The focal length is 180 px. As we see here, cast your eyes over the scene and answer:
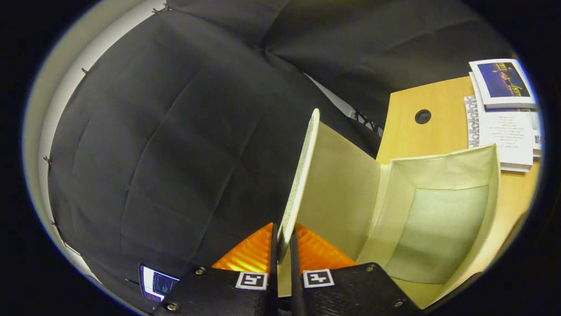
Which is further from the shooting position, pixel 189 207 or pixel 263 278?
pixel 189 207

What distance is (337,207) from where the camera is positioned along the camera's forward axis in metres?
0.202

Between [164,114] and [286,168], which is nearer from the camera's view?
[164,114]

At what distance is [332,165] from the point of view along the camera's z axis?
0.205 meters

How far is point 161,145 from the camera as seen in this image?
539 mm

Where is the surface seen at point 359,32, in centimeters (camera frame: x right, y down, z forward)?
(25.3, -46.3, 39.2)

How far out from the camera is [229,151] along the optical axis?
0.647m

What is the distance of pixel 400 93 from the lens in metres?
0.521

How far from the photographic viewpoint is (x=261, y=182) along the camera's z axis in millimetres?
702

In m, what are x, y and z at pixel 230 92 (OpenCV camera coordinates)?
(-0.198, -0.295, 0.634)

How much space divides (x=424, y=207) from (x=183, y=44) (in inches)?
40.79

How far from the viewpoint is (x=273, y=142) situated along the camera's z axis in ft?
2.341

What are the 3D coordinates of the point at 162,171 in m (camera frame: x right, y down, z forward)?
(-0.427, 0.060, 0.542)

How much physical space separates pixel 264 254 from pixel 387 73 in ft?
2.320

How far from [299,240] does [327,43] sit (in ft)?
2.286

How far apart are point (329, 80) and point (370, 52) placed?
0.947ft

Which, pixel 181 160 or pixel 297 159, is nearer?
pixel 181 160

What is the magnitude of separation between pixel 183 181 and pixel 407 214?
690mm

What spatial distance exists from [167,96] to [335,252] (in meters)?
0.723

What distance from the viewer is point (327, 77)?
715 millimetres

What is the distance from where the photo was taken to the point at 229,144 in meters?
0.647
